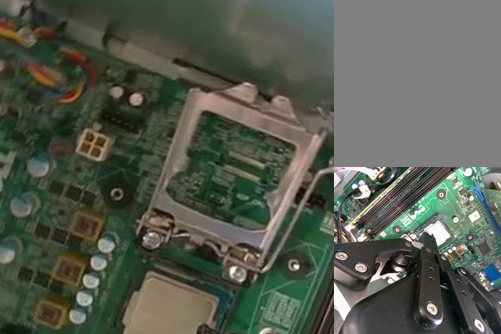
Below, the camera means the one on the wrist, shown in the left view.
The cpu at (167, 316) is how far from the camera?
19.9 centimeters
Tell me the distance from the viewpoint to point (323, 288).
19.9 centimeters
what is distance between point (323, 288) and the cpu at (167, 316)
6.2 centimeters
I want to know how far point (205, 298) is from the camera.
19.9 centimeters
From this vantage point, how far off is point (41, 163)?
19.6 centimeters
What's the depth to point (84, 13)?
18.4 centimeters
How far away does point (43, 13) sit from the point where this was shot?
18.9 centimeters
